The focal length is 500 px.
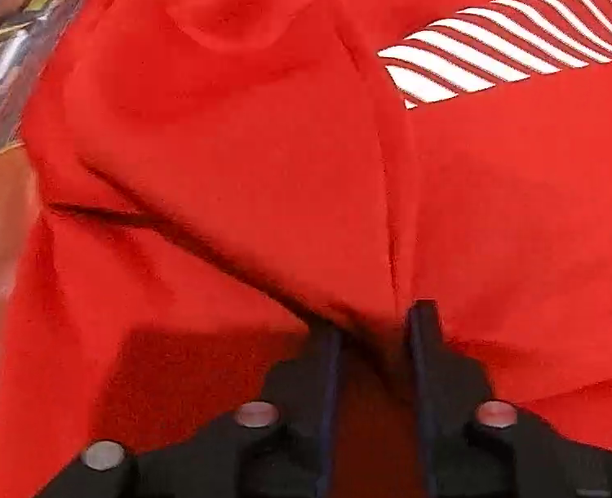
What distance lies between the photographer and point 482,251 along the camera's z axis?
12.4 cm

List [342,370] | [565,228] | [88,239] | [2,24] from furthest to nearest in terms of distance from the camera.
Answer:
1. [2,24]
2. [88,239]
3. [565,228]
4. [342,370]

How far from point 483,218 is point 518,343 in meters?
0.03

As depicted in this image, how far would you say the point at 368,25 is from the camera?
0.568ft

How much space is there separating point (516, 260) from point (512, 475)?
7.0 cm

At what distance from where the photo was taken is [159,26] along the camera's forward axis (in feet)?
0.52

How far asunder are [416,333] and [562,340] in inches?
1.81

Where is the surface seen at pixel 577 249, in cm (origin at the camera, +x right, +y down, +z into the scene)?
(7.4, 0.1, 12.3)

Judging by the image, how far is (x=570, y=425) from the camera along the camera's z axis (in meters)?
0.11

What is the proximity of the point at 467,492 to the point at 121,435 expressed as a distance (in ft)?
0.30

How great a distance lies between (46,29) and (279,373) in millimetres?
217

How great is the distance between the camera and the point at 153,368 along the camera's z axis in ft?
0.42

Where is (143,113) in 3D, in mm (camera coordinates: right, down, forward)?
(-48, -38, 136)

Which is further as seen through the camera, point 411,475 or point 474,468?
point 411,475

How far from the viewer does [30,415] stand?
0.12 metres

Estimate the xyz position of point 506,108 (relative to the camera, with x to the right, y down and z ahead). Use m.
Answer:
(0.059, -0.041, 0.137)

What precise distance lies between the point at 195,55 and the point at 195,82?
0.051 ft

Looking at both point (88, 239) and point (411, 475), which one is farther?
point (88, 239)

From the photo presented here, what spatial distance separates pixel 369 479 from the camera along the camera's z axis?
0.11 metres

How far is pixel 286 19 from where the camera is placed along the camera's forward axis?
0.571 feet

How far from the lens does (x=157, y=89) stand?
0.14 m

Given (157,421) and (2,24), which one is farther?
(2,24)

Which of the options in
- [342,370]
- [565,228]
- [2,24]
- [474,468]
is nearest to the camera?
[474,468]
